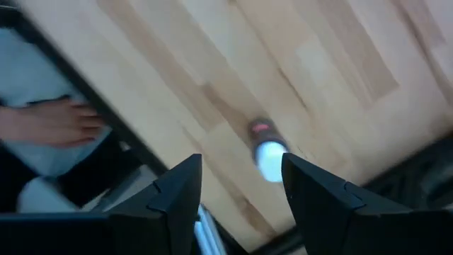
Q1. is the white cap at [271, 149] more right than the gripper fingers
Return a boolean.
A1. True

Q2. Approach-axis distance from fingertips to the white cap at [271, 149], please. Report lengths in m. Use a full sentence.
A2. Counting only the direction the gripper points, the white cap at [271, 149] is ahead of the jaw tips by 0.069 m.

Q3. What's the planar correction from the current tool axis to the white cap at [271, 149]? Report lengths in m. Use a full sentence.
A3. To line the gripper up with the white cap at [271, 149] in its own frame, it should move 0.026 m right and 0.026 m down.

